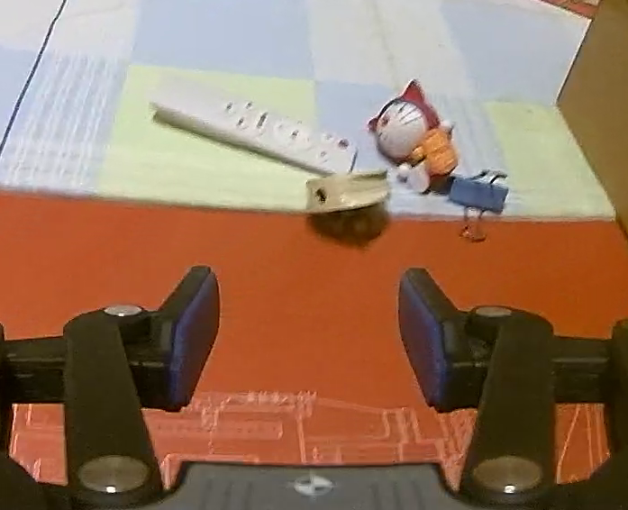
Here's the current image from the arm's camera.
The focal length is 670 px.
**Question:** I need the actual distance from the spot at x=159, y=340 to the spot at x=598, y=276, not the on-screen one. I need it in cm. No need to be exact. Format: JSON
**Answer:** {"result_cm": 41}

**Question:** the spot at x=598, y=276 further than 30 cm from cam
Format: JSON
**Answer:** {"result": true}

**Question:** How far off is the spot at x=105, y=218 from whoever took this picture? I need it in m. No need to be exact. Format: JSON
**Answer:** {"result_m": 0.40}

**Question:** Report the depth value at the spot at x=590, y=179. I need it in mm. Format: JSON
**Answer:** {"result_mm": 512}

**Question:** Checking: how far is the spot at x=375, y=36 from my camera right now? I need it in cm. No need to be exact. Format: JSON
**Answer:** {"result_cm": 59}

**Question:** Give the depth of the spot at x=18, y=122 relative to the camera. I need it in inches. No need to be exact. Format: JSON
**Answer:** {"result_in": 17}

